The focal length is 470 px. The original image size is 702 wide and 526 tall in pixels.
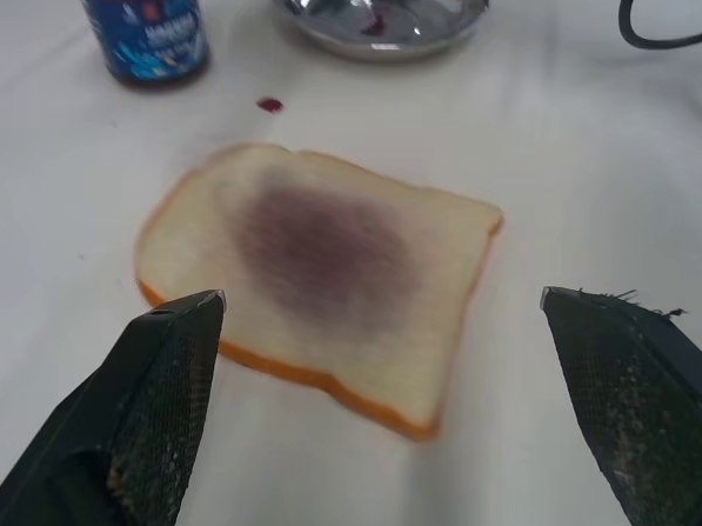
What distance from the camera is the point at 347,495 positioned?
0.14 metres

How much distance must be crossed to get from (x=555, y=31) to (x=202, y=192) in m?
0.27

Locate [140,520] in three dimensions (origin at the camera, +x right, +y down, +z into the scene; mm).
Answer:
(-29, 35, 63)

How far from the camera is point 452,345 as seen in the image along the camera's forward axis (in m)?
0.17

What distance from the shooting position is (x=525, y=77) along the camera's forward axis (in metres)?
0.28

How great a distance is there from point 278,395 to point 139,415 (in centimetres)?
10.3

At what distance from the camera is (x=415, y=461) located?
15.2 cm

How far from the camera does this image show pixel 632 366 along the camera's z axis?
7.3 centimetres

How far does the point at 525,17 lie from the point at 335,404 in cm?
30.5

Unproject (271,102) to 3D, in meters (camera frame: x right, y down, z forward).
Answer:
(-0.044, -0.089, 0.257)

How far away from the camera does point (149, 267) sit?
0.588 feet

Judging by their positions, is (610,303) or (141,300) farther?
(141,300)

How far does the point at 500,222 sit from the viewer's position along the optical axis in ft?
0.66

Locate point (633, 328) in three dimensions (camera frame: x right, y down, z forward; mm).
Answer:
(45, 10, 73)

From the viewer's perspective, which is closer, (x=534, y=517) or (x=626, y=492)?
(x=626, y=492)

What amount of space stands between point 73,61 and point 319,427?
10.31 inches

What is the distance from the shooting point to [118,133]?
0.778 feet

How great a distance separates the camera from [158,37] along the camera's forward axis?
0.23 metres

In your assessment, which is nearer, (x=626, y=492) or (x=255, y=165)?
(x=626, y=492)

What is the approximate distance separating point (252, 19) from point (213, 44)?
0.04 meters

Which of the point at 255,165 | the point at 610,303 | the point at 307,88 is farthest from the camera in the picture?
the point at 307,88

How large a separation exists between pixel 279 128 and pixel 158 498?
20.6 cm

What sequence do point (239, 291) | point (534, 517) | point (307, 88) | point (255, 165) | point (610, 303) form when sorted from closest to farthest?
point (610, 303) < point (534, 517) < point (239, 291) < point (255, 165) < point (307, 88)
